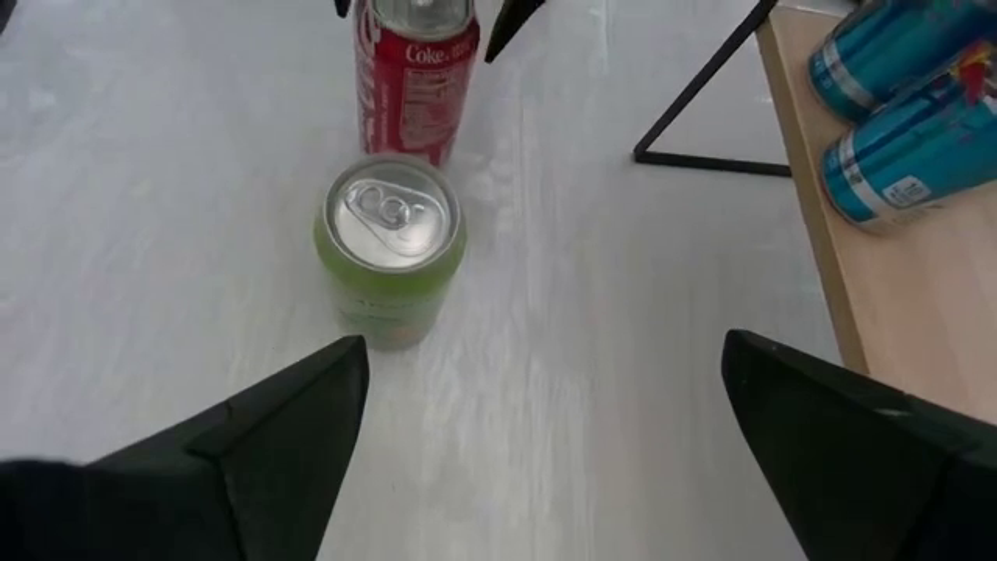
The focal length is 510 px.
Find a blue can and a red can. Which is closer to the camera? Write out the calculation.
Blue can: pixel (915, 156), depth ≈ 18.9 cm
Red can: pixel (416, 33), depth ≈ 24.8 cm
Comparison: 18.9 < 24.8
Answer: blue can
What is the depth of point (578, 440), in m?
0.324
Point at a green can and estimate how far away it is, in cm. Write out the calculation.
Location: (390, 225)
Endpoints: (329, 272), (464, 226)
Size in the image = √((464 − 329)² + (272 − 226)²) = 143 px
True size ≈ 6.0 cm
Distance from the camera = focal length × true size ÷ size in the image = 510 × 6.0 ÷ 143 = 21.4 cm
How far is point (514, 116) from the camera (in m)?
0.400
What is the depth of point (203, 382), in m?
0.288
